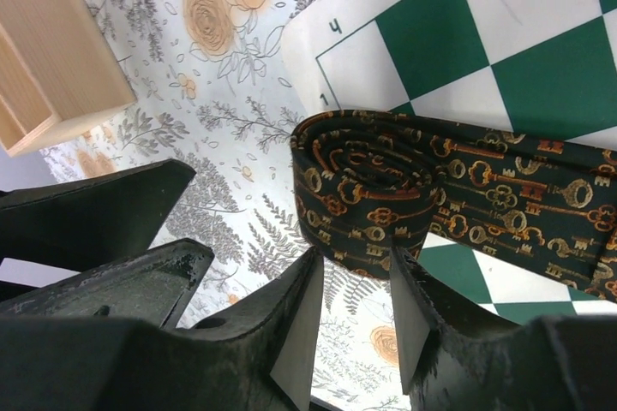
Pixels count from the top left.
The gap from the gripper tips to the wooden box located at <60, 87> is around 9.4 inches.
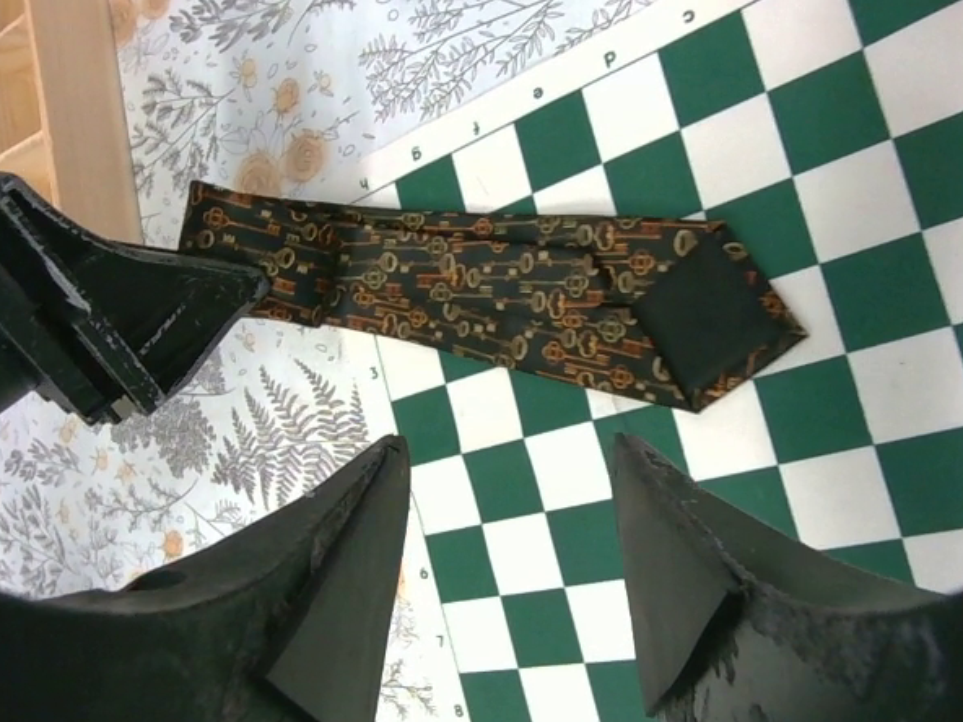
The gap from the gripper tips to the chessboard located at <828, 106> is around 8.4 inches.
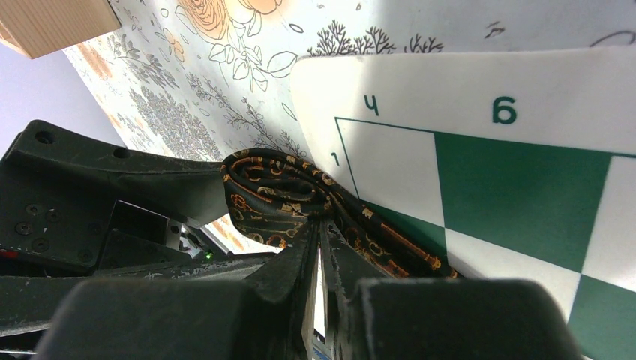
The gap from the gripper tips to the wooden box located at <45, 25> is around 7.4 inches.
